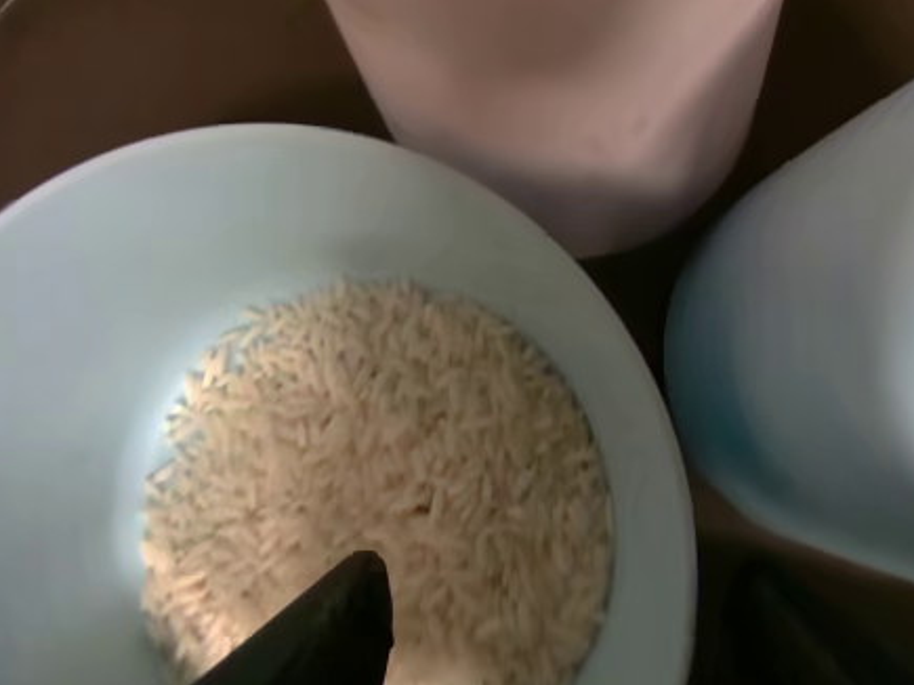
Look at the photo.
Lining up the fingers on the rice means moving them 3.1 centimetres to the left and 0.6 centimetres up.
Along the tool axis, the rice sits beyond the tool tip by 3.1 centimetres.
